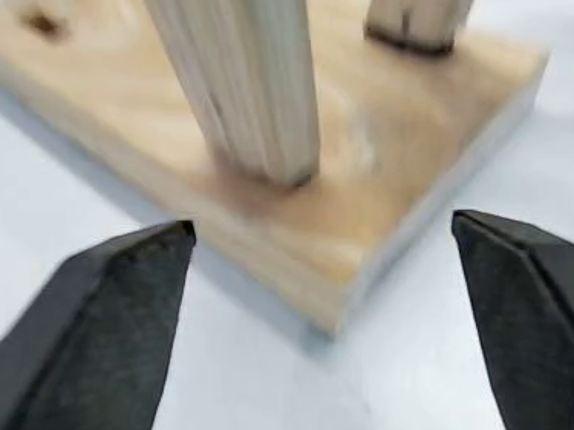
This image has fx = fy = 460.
Along the camera's viewing axis, the surface at column 300, row 106 is 137mm out.
The camera's distance to the surface at column 11, row 16 is greater than its distance to the surface at column 507, row 345 by 160mm.
From the viewpoint of this photo, the surface at column 531, row 72 is 199mm away.
From the lens, the surface at column 427, row 222 is about 174mm away.
The surface at column 392, row 273 sits 162mm from the camera.
